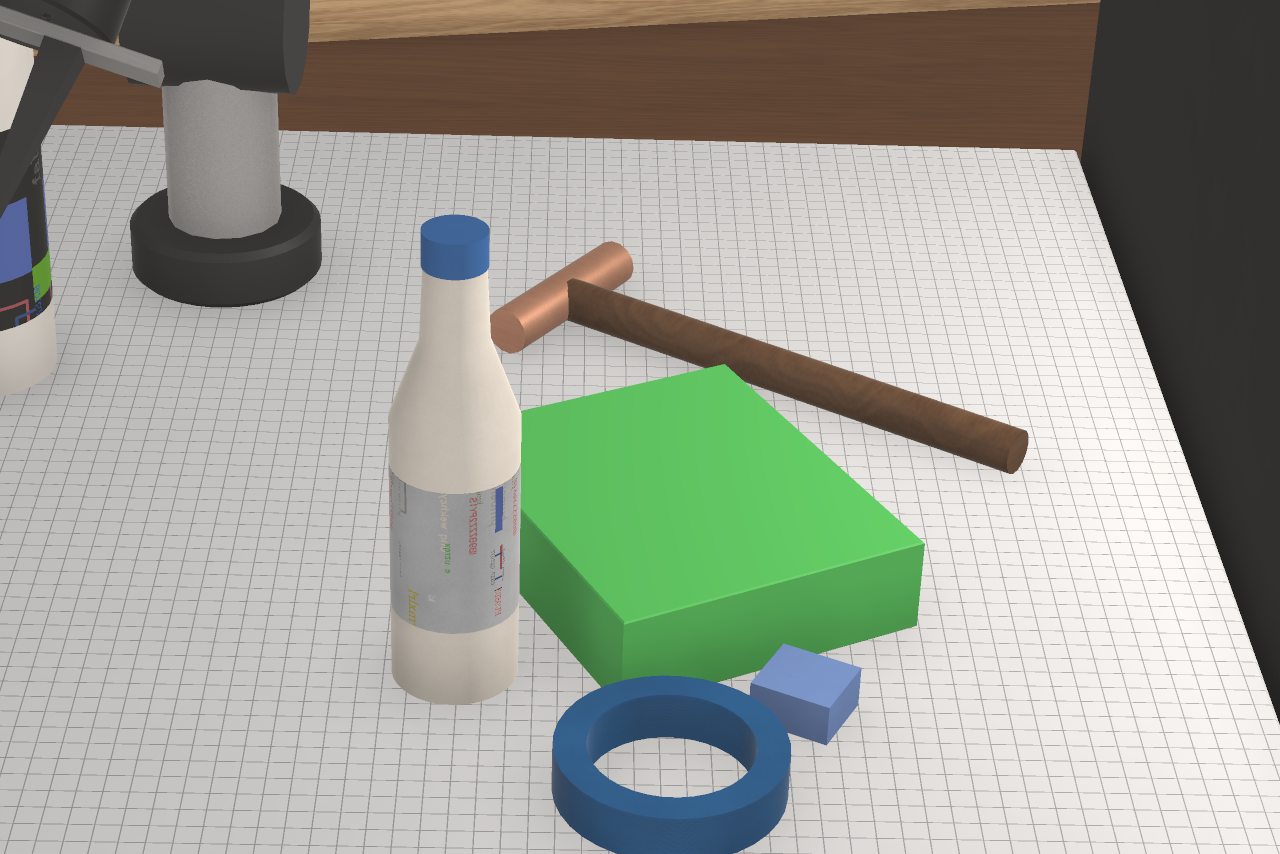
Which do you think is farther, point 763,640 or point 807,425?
point 807,425

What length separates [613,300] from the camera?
161.4cm

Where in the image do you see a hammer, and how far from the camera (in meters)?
(747,357), 1.569 meters

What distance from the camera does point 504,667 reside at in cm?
131.5

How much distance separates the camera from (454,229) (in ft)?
4.004

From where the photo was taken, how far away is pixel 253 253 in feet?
5.347

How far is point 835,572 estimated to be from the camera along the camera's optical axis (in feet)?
4.381

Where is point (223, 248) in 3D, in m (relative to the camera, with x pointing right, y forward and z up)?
(-0.241, 1.632, 0.103)

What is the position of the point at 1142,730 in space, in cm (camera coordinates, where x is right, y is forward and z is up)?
(23.4, 131.1, -14.1)

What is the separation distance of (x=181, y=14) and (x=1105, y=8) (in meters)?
0.611

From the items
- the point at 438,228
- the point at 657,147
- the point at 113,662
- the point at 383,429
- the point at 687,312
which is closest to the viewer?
the point at 438,228

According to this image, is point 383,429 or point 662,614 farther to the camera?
point 383,429

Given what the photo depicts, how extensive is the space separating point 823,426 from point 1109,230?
0.337 m

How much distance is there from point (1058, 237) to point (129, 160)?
23.43 inches

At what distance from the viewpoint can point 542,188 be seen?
5.898 feet

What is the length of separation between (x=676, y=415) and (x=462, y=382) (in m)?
0.237

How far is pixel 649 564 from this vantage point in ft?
4.361

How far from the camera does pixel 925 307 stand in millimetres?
1673
